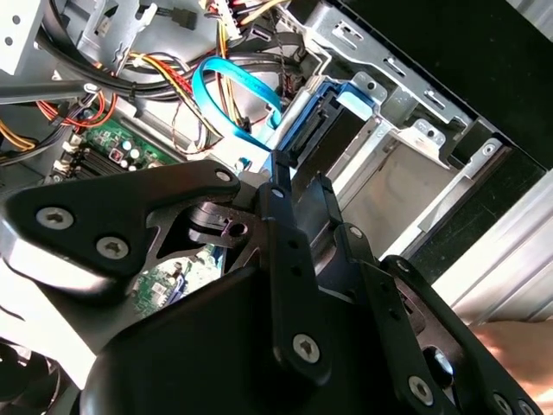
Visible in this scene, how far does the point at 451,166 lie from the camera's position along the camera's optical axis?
0.529 ft

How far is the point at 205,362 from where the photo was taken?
0.062m

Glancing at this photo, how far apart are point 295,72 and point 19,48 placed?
6.48 inches

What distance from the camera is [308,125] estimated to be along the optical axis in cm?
16.7

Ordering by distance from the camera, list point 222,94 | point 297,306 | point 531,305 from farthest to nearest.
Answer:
point 531,305
point 222,94
point 297,306

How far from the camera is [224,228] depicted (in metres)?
0.113

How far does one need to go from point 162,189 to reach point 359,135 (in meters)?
0.107

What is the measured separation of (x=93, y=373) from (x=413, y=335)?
0.229 ft

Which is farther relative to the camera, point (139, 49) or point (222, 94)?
point (139, 49)

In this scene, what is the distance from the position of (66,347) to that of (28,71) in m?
0.218

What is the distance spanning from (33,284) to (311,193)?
107 mm

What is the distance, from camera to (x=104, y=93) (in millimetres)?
297

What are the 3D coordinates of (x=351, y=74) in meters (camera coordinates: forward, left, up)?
(0.154, -0.034, 0.059)

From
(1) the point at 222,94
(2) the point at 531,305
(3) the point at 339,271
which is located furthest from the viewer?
(2) the point at 531,305

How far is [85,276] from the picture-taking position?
0.065 metres

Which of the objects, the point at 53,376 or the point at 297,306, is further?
the point at 53,376

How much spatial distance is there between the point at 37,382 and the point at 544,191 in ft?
1.671

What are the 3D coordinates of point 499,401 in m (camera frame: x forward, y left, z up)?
(0.081, -0.054, -0.047)

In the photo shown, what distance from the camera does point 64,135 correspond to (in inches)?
12.09

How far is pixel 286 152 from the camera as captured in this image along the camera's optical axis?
0.562ft

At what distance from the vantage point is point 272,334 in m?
0.066

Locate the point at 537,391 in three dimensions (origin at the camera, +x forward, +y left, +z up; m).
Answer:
(0.336, -0.260, -0.184)
